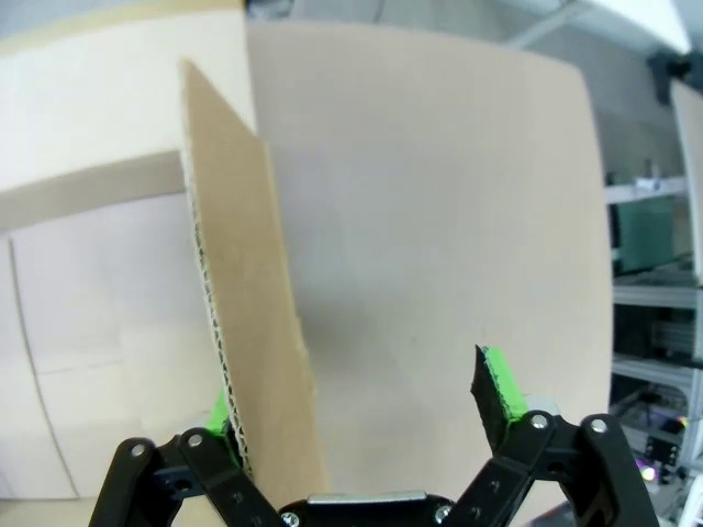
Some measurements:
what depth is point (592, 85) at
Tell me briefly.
In this image, the depth of point (592, 85) is roughly 1564 millimeters.

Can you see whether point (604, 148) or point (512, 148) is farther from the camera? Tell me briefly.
Looking at point (604, 148) and point (512, 148), the one further back is point (604, 148).

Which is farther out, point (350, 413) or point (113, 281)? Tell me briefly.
Of point (350, 413) and point (113, 281), the one farther from the camera is point (350, 413).

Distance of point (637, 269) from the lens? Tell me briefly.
In camera coordinates, point (637, 269) has a depth of 1254 millimeters.

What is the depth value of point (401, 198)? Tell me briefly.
Point (401, 198) has a depth from the camera of 356 millimeters.

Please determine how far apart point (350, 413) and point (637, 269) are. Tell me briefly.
Going straight from point (350, 413) to point (637, 269) covers 1421 millimeters.

